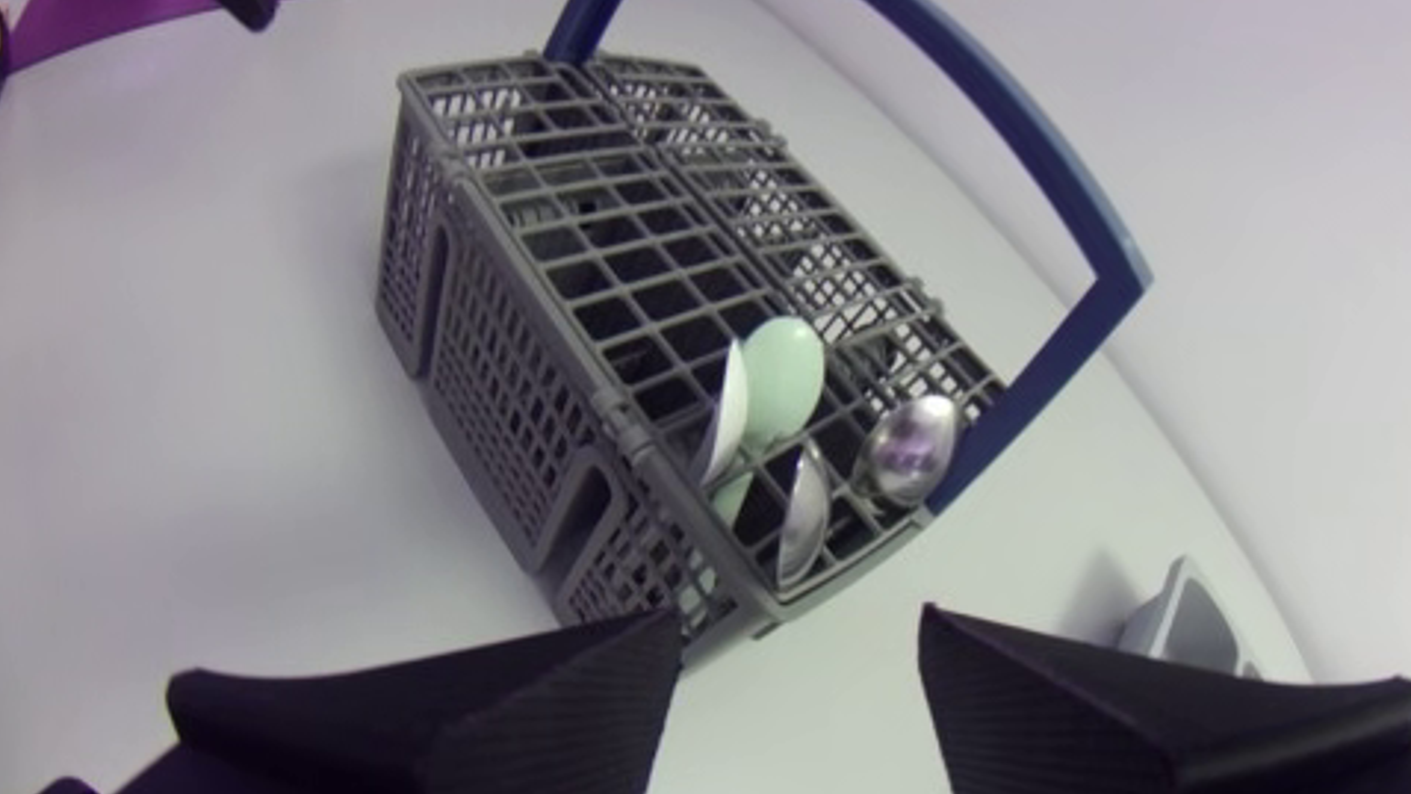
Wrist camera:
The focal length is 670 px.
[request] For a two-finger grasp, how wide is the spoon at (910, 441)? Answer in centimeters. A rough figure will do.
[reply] about 2 centimeters
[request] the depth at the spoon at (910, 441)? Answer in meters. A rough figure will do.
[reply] about 0.17 meters
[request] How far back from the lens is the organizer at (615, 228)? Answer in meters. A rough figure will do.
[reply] about 0.19 meters
